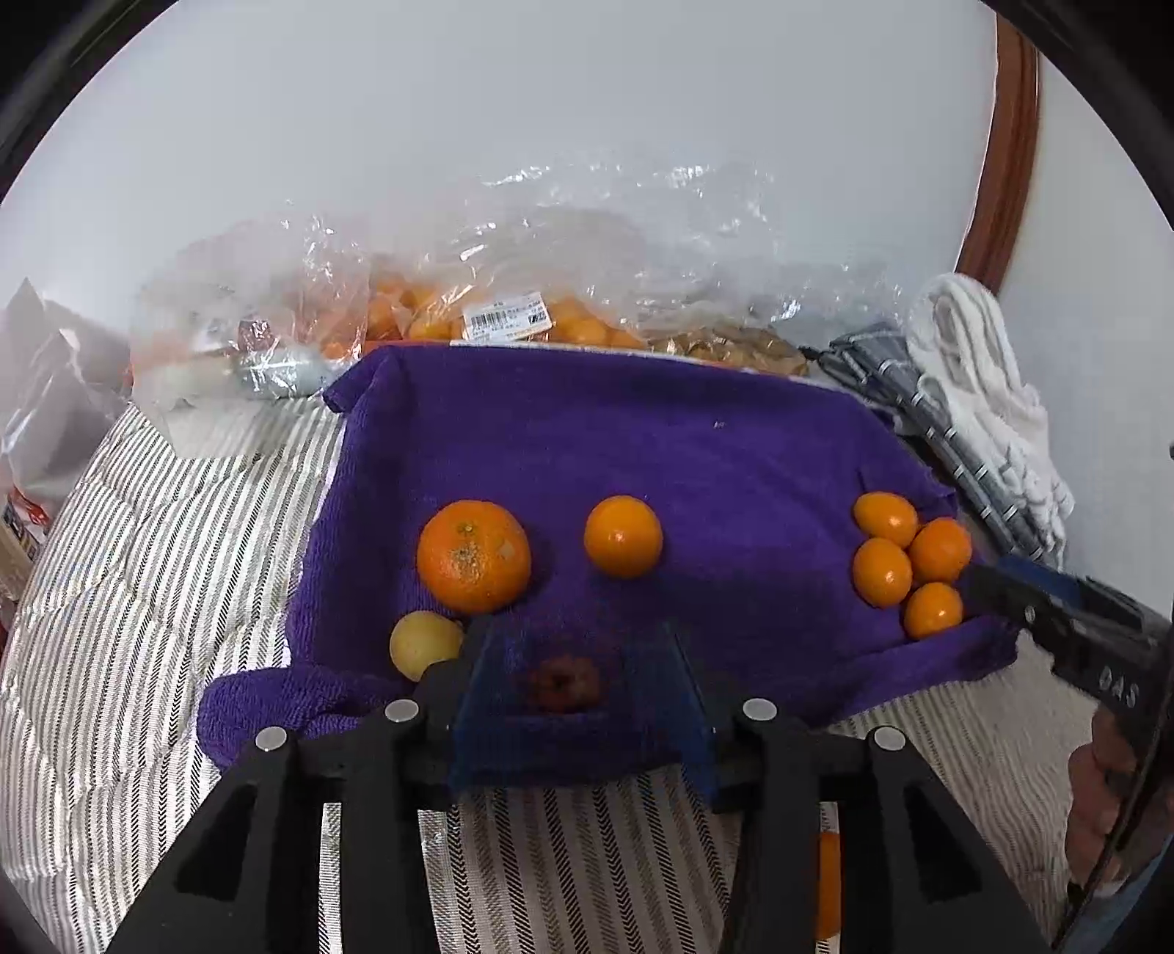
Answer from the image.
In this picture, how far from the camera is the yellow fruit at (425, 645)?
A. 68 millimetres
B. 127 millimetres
B. 127 millimetres
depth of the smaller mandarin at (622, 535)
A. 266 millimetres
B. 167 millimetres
B. 167 millimetres
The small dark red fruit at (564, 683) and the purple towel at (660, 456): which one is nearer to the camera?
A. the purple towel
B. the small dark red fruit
B. the small dark red fruit
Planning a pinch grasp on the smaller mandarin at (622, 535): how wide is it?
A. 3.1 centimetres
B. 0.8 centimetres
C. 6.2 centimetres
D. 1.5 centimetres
A. 3.1 centimetres
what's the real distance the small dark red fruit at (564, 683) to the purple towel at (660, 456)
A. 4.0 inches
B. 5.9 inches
B. 5.9 inches
